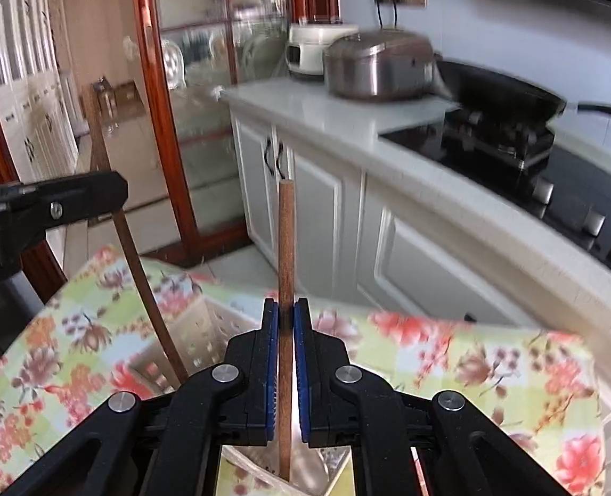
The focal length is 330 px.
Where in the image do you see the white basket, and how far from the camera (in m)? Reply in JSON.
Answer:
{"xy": [201, 336], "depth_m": 0.240}

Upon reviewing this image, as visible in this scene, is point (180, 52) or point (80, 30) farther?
point (80, 30)

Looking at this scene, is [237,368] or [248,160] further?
[248,160]

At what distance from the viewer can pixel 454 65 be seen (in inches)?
21.22

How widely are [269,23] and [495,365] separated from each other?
150.3 centimetres

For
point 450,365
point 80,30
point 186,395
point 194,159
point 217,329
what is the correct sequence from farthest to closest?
1. point 80,30
2. point 194,159
3. point 450,365
4. point 217,329
5. point 186,395

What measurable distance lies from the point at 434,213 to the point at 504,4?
74.5cm

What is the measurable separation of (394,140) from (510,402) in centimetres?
51.5

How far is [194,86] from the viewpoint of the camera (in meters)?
1.199

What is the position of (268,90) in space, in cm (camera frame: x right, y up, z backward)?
(-12.6, 55.3, -105.7)

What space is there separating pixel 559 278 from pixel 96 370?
594 mm

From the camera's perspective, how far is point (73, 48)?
351.4 cm

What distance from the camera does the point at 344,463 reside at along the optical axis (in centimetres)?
17.7

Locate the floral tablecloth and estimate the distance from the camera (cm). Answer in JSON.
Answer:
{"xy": [467, 357], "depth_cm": 34.6}

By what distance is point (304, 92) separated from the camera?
39.05 inches

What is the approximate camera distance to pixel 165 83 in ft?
3.551

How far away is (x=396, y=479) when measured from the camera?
49mm

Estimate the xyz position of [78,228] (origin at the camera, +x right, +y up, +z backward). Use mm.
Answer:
(-1521, 112, -1832)

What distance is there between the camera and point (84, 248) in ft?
5.465
